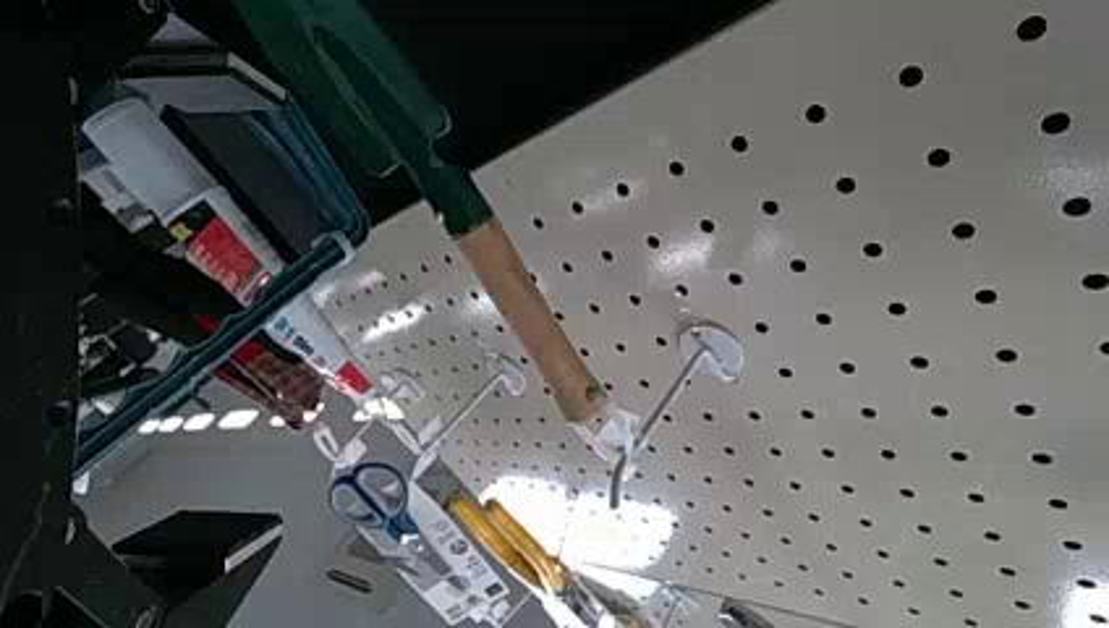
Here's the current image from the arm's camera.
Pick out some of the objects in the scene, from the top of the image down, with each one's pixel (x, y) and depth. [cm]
- green trowel with wooden handle: [330, 56]; 17.4 cm
- white cylindrical bottle: [142, 153]; 26.9 cm
- white metal pegboard hook: [712, 349]; 28.8 cm
- white metal pegboard hook: [503, 370]; 41.0 cm
- blue scissors: [372, 495]; 51.7 cm
- yellow handled pliers: [493, 524]; 38.6 cm
- white metal pegboard hook: [681, 597]; 51.6 cm

